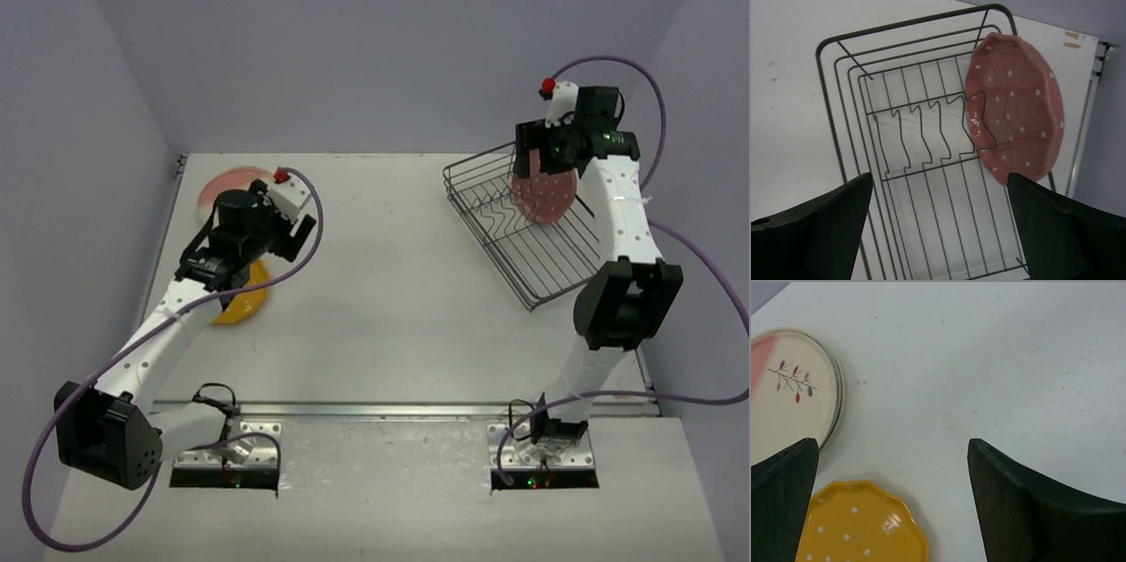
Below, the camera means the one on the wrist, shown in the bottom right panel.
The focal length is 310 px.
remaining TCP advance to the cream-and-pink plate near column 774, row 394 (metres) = 0.21
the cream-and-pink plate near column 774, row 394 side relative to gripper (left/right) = left
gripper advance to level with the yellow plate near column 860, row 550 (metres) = 0.02
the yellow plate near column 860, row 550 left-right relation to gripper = left
